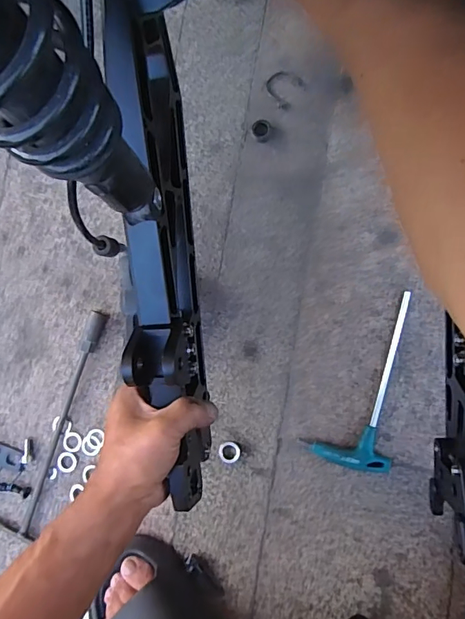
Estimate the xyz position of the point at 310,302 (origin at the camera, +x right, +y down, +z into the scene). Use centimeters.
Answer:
(9.0, -0.8, 53.5)

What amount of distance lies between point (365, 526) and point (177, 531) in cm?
21.0

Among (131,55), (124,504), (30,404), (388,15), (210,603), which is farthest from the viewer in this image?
(30,404)

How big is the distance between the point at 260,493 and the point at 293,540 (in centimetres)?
6.1

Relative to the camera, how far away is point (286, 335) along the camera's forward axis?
530 mm

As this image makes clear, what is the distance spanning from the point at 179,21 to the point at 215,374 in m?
0.435

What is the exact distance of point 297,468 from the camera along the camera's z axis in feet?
1.692

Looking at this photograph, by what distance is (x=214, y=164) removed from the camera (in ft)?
1.825

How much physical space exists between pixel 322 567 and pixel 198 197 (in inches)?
17.31

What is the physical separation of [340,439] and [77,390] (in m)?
0.311

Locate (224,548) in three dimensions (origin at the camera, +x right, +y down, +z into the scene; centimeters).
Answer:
(-0.9, 26.8, 52.1)

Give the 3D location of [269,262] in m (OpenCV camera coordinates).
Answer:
(0.043, -0.054, 0.541)

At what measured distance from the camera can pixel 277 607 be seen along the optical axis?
0.508 m

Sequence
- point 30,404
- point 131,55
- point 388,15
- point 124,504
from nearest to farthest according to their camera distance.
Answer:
1. point 388,15
2. point 131,55
3. point 124,504
4. point 30,404

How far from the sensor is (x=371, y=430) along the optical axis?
50.3 cm

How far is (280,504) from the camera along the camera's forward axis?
1.695ft

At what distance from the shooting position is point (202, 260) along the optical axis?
0.548 m

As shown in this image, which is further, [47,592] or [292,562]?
[292,562]

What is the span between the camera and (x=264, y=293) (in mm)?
537

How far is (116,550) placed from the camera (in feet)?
1.070

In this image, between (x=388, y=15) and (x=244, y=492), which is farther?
(x=244, y=492)

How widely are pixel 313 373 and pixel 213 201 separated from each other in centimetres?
23.2
